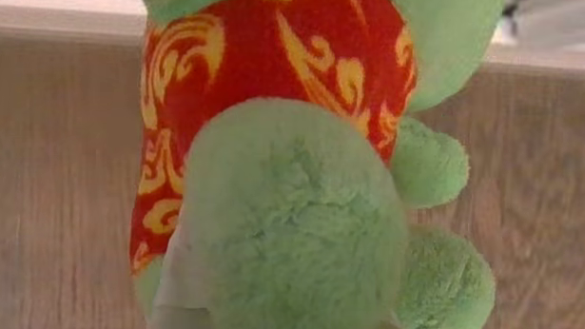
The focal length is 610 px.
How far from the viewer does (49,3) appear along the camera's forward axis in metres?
0.379

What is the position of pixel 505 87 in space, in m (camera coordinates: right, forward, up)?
(0.171, 0.538, 0.061)

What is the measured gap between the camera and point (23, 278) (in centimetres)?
44.7

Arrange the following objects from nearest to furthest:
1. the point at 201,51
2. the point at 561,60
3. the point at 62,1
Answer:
the point at 201,51
the point at 62,1
the point at 561,60

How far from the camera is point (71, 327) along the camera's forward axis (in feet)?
1.506

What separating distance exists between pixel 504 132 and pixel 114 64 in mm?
323

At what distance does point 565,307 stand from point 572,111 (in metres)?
0.173

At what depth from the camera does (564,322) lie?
578 mm

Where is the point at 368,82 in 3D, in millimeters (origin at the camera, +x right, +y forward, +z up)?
(13, 118, 15)

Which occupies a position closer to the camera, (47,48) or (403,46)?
(403,46)

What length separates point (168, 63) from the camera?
4.71 inches

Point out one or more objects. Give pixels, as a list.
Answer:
- frog (297, 158)

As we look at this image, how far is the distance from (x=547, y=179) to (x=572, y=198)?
31 mm

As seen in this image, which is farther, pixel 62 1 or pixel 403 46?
pixel 62 1

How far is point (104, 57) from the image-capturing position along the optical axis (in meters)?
0.455

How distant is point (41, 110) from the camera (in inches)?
17.52

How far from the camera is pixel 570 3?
0.395 meters

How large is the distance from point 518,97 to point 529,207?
0.094 metres
